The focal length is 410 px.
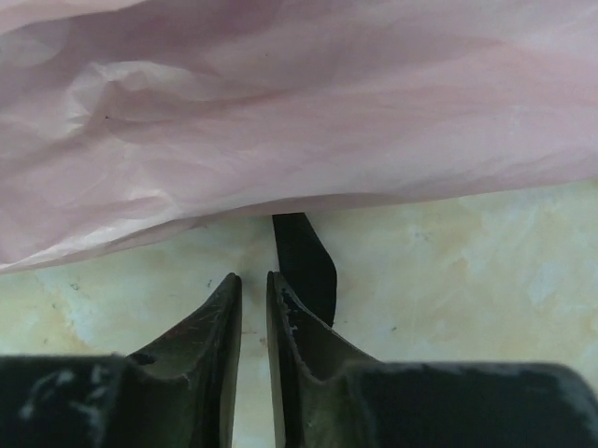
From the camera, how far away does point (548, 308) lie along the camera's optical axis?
0.199 m

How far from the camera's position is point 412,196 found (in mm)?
111

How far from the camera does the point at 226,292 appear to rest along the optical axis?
11.9cm

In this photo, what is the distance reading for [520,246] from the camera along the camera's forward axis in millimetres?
187

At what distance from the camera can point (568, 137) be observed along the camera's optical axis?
0.123 metres

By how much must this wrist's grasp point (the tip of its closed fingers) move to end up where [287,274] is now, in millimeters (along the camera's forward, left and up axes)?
(6, -12, 2)

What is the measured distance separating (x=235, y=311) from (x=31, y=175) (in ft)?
0.216

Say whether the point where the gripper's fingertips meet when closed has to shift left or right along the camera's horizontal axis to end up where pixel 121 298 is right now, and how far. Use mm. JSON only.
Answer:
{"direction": "left", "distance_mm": 47}

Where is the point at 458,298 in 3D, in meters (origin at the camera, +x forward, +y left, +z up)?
(0.183, -0.070, -0.033)

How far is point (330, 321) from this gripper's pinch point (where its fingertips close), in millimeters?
37

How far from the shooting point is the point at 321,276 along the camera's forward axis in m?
0.157

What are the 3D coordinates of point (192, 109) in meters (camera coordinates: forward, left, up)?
(0.102, 0.028, 0.029)

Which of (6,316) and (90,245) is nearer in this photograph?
(90,245)

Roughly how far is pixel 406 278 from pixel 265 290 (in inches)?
2.39

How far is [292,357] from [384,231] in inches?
3.90

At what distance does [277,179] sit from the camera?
9.8 centimetres

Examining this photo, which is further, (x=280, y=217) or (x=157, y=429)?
(x=280, y=217)

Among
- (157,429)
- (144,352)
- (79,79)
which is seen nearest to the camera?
(157,429)

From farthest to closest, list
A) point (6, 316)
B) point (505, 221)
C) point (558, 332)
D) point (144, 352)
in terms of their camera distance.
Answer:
point (558, 332)
point (505, 221)
point (6, 316)
point (144, 352)

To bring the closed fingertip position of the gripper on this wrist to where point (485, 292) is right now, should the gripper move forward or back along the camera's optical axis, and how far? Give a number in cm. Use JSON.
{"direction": "forward", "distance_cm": 3.9}

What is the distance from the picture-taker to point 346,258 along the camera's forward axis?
6.44 inches

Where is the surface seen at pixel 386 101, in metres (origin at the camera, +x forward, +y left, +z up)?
(0.112, -0.023, 0.033)

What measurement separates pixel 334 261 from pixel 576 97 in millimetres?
94

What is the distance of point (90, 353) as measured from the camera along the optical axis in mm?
142

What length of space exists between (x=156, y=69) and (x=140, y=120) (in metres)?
0.015

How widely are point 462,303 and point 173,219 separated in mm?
142
